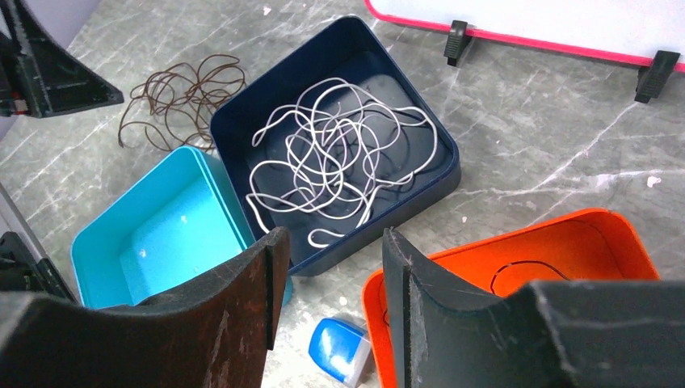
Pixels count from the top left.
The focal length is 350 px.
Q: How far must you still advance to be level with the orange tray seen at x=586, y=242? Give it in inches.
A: 2.4 inches
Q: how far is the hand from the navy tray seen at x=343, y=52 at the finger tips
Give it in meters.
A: 0.269 meters
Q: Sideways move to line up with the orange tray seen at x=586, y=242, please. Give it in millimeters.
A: 188 millimeters to the right
